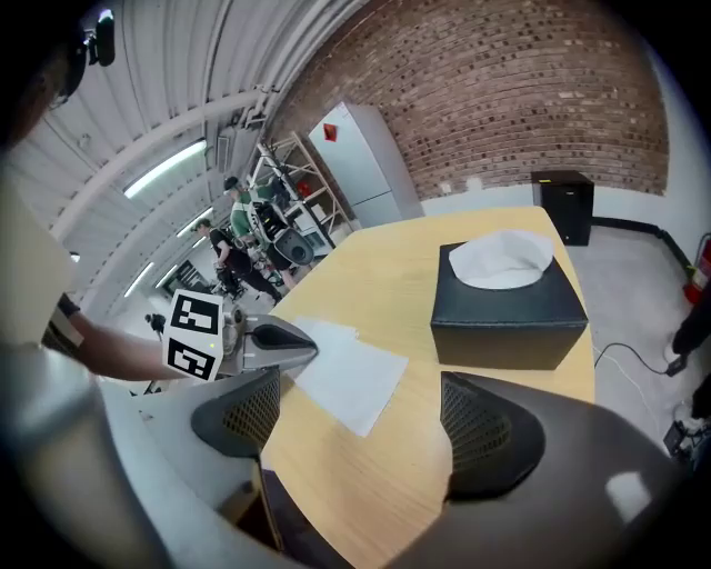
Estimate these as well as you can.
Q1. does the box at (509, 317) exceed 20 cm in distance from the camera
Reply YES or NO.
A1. NO

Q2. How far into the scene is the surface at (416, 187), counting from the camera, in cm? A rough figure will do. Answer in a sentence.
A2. Along the camera's viewing axis, the surface at (416, 187) is 163 cm out.

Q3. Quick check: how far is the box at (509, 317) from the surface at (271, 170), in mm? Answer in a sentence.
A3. The surface at (271, 170) lies at a distance from the box at (509, 317) of about 3472 mm.

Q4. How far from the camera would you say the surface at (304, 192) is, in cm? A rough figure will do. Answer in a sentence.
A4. Measured from the camera, the surface at (304, 192) is 224 cm away.

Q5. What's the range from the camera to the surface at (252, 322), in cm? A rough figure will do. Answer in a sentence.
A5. The surface at (252, 322) is at a depth of 22 cm.

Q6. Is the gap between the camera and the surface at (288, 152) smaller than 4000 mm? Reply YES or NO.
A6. YES

